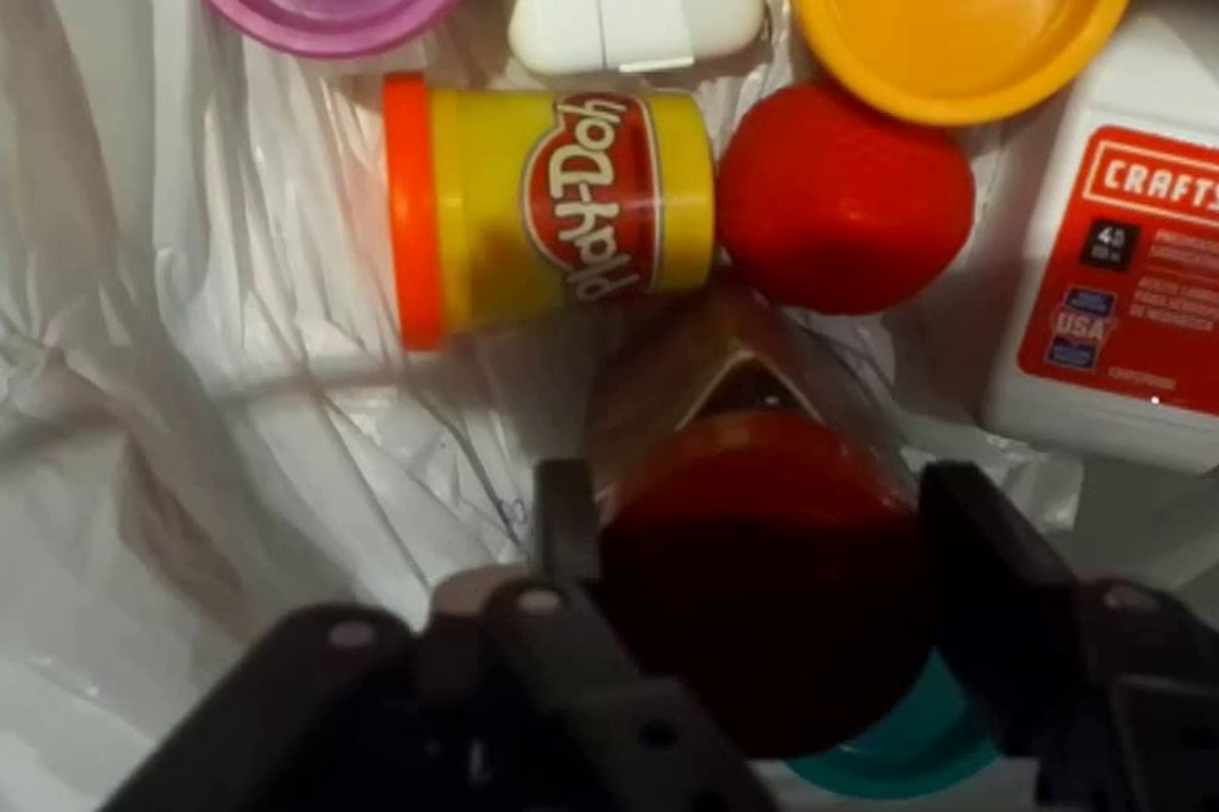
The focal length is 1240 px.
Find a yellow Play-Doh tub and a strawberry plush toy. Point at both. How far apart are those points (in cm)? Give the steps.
Yellow Play-Doh tub: at (548, 197), depth ≈ 20.8 cm
Strawberry plush toy: at (843, 197), depth ≈ 20.5 cm
Difference across the image ≈ 4.9 cm
Depth difference = 20.8 − 20.5 = 0.3 cm
Straight-line distance = √(difference across the image² + depth difference²) = √(4.9² + 0.3²) = 4.9 cm
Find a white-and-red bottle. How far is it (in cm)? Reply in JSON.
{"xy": [1196, 260], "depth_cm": 21.3}
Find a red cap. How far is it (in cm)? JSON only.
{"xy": [751, 666], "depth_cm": 15.9}
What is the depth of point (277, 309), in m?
0.24
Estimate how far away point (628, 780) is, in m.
0.09
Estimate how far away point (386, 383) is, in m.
0.25
